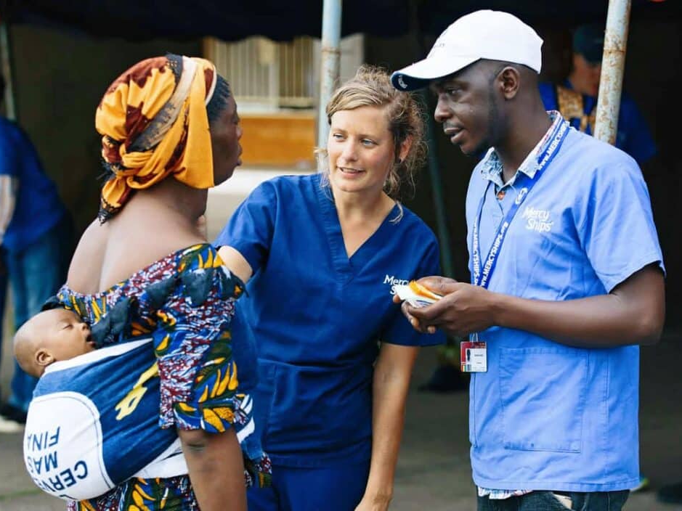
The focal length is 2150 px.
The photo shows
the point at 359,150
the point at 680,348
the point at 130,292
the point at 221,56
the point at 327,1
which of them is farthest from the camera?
the point at 221,56

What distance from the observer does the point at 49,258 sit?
12.4 m

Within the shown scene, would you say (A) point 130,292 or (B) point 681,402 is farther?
(B) point 681,402

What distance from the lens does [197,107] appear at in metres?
4.01

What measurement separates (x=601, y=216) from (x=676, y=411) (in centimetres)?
856

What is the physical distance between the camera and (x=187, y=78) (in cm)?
403

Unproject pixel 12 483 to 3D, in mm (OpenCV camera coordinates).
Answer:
(-1600, 1113, 10477)

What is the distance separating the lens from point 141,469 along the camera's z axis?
407cm

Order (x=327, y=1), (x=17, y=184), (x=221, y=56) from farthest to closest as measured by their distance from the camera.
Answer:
(x=221, y=56)
(x=17, y=184)
(x=327, y=1)

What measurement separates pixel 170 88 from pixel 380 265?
1.51m

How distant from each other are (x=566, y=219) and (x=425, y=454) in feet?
22.7

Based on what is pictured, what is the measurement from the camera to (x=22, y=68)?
17.0 metres

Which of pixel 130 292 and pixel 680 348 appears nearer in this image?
pixel 130 292

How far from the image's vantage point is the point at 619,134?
391 inches

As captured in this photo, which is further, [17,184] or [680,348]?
[680,348]

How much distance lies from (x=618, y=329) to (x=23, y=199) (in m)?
8.30

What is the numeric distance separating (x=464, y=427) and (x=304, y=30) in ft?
9.92

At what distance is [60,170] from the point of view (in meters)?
17.7

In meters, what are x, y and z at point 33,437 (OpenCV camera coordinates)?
(-0.58, 0.34, 4.07)

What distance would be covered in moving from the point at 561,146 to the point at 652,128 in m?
12.6

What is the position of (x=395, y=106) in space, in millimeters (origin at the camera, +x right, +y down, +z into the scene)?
(139, -380, 5478)

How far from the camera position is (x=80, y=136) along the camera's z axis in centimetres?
1788

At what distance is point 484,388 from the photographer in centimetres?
471
